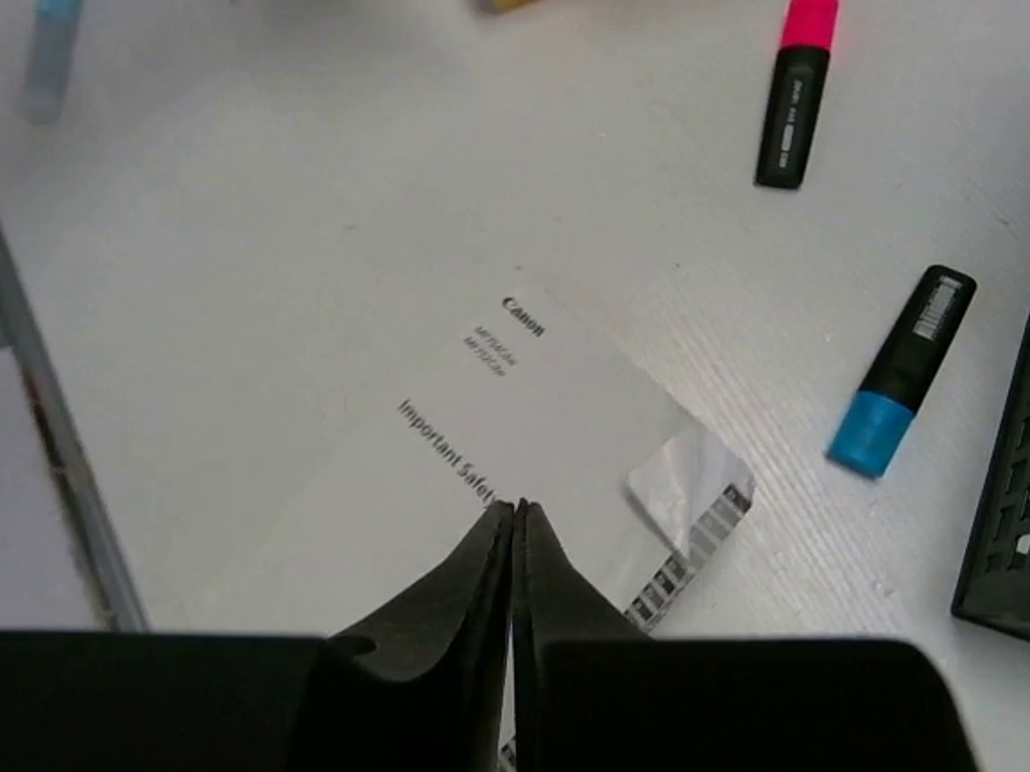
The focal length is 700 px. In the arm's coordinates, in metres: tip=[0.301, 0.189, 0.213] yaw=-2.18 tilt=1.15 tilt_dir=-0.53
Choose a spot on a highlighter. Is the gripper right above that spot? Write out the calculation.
Highlighter: at (808, 27)
Where the gripper would land: (602, 576)
Gap right in the image ~ 0.113 m
Gap up in the image ~ 0.278 m
Image right, in the arm's axes = (cos(yaw), sin(yaw)) = (cos(-2.18), sin(-2.18)) = (-0.572, -0.820)
Image up, in the arm's axes = (-sin(yaw), cos(yaw)) = (0.820, -0.572)
Move = gap right * image right + gap up * image up = 0.113 * (-0.572, -0.820) + 0.278 * (0.820, -0.572) = (0.163, -0.252) m
New position = tip + move = (0.301, 0.189) + (0.163, -0.252) = (0.464, -0.063) m
Distance to move = sqrt(0.163**2 + (-0.252)**2) = 0.300 m
Lined up (within 0.02 m)? 0.300 >= 0.02, so no
